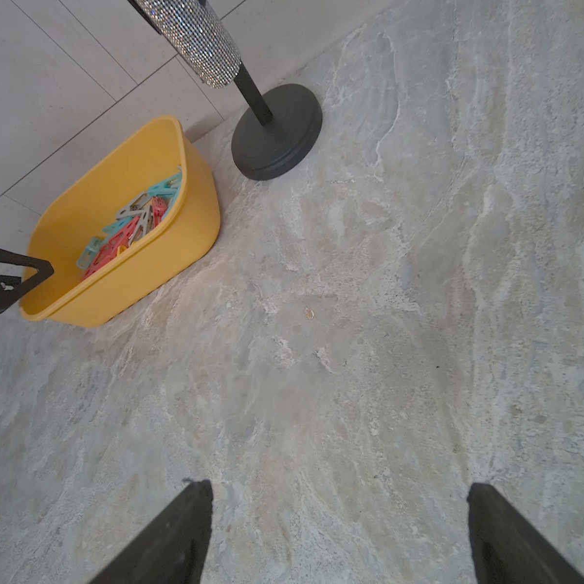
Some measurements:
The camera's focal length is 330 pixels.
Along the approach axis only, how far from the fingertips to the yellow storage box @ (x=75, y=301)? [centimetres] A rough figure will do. 25
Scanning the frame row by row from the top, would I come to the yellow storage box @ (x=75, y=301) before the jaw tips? yes
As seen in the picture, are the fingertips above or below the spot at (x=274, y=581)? above
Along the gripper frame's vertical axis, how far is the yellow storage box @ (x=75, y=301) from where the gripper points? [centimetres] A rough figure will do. 6 down
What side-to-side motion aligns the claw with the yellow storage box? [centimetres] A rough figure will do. 28 to the left
